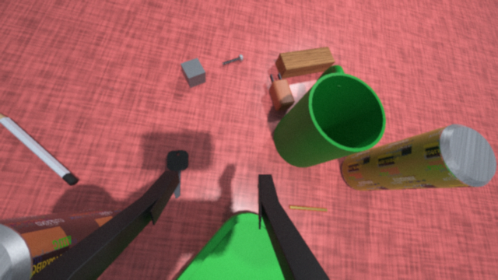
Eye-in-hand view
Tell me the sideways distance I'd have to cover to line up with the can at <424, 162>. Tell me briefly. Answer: My estimate is 173 millimeters right.
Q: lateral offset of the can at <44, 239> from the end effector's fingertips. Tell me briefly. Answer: I'd say 87 millimeters left.
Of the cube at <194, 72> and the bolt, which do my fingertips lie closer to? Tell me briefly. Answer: Closest is the cube.
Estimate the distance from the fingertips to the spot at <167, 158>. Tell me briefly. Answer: approx 124 millimeters
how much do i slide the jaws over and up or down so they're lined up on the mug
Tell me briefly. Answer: Move the gripper 132 millimeters right and 8 millimeters up.
